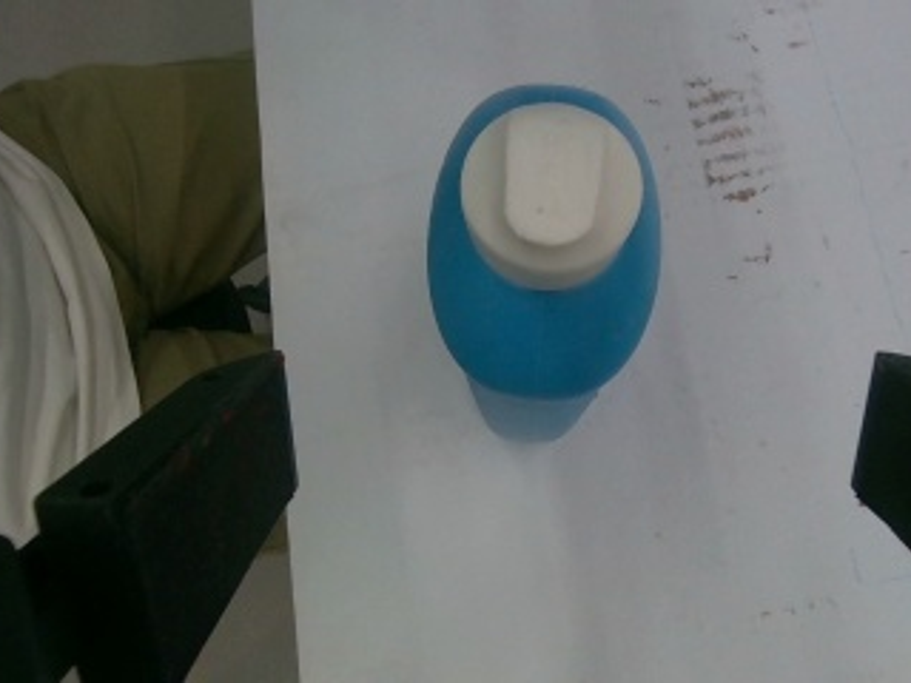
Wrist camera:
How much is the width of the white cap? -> 3.2 cm.
